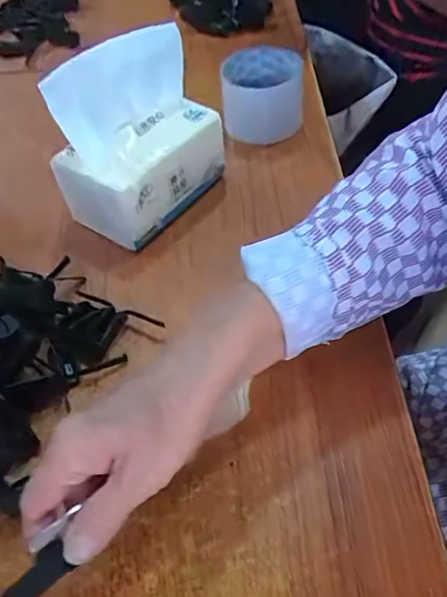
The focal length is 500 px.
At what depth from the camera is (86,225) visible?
0.482 metres

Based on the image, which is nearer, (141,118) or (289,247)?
(289,247)

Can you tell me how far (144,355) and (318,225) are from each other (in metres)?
0.173

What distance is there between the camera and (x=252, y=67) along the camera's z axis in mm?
559

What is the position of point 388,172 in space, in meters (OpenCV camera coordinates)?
(0.102, -0.076, 0.318)

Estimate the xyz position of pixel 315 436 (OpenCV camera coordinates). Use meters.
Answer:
(0.063, 0.096, 0.337)

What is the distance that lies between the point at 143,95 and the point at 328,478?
345 mm

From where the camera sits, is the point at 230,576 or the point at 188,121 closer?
the point at 230,576

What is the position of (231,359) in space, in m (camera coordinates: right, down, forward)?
(0.004, 0.034, 0.273)

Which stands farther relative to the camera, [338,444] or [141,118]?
[141,118]

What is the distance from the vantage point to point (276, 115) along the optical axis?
0.581 meters

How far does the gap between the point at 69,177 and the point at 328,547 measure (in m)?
0.358

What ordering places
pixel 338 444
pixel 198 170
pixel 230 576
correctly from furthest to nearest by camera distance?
pixel 198 170 > pixel 338 444 > pixel 230 576

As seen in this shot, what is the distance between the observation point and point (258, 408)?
0.352 m

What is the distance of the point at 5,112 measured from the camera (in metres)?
0.705

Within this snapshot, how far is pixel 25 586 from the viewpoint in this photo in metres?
0.238

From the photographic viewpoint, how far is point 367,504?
1.003 feet

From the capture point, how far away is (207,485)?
1.057 ft

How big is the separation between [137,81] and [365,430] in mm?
337

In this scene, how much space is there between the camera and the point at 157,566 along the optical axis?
0.290 metres

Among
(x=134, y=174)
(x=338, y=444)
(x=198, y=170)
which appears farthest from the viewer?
(x=198, y=170)

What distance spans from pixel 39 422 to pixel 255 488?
16.3cm

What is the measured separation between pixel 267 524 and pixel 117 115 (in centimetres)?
34.8
